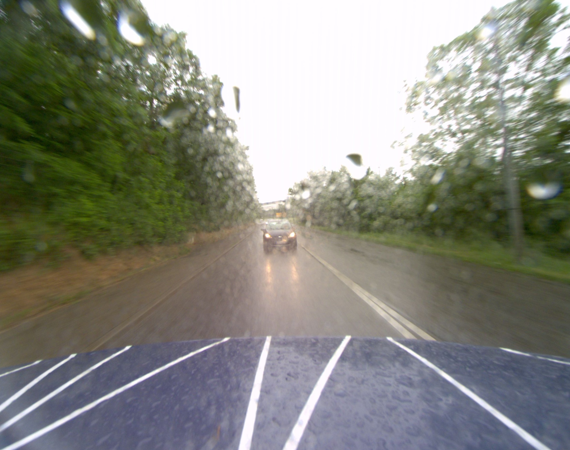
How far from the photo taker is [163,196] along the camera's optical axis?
1036 centimetres

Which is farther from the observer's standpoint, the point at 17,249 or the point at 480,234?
the point at 480,234

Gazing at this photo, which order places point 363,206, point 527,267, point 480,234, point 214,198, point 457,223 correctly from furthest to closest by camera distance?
point 214,198 → point 363,206 → point 457,223 → point 480,234 → point 527,267

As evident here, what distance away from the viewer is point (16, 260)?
4.08 m

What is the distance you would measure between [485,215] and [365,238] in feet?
20.3

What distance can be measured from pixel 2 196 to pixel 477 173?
50.2 feet

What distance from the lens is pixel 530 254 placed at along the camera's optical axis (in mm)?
6963

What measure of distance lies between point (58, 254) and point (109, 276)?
147cm

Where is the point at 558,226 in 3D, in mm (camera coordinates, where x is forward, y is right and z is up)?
(8385, 8967, -43)

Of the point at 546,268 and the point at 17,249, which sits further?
the point at 546,268

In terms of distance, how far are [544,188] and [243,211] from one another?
39019 mm

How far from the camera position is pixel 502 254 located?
7808 mm

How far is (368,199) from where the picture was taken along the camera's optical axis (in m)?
19.8

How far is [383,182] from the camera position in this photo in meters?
19.9

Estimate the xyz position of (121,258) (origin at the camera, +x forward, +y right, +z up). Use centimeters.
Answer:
(742, -544, -110)

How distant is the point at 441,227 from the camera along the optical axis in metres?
13.7

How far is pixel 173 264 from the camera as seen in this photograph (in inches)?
359

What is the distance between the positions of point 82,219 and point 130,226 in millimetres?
1987

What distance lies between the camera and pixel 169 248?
37.3 feet

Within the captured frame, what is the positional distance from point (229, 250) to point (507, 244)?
11662 mm

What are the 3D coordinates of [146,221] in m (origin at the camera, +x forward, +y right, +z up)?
(8.74, -5.40, 0.14)

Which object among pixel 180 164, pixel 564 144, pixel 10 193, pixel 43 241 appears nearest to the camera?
pixel 43 241

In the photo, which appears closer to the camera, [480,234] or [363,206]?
[480,234]
